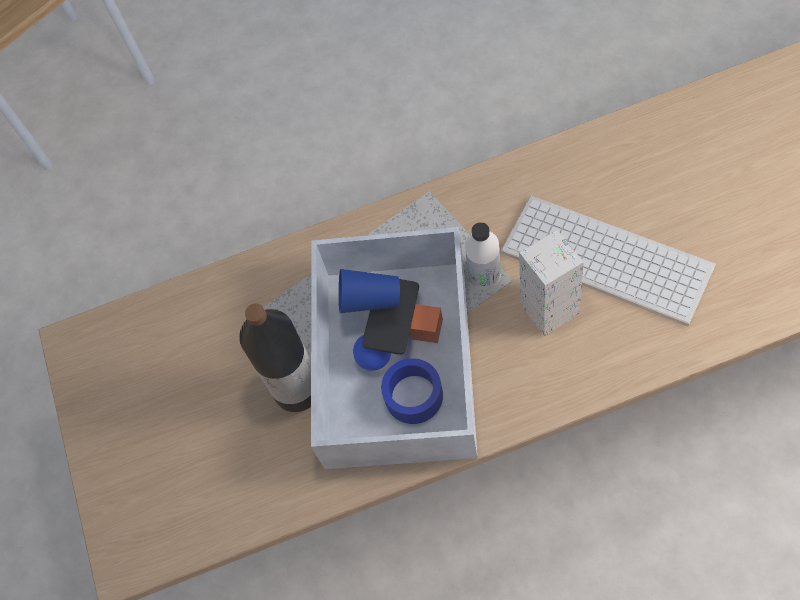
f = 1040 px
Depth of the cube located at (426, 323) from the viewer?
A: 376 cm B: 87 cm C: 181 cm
C
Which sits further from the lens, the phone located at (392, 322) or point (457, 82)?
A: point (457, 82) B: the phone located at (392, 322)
A
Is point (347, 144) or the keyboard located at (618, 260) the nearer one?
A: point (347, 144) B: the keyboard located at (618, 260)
B
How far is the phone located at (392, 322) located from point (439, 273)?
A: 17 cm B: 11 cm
A
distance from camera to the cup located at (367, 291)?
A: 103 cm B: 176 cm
B
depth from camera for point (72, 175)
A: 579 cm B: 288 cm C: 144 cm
B
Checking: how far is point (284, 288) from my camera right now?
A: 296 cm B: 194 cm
B
